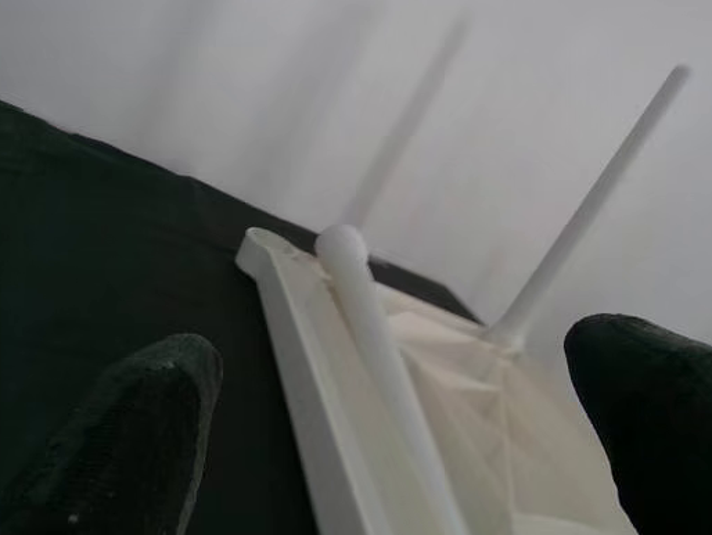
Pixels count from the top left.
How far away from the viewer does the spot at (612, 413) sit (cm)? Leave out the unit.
8.5

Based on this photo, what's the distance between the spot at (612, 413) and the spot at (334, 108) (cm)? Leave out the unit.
68.0

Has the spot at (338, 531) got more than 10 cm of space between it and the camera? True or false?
True

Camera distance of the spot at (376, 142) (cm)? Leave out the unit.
76.6

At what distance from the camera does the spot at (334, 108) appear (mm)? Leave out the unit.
723

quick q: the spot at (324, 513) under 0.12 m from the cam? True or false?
False

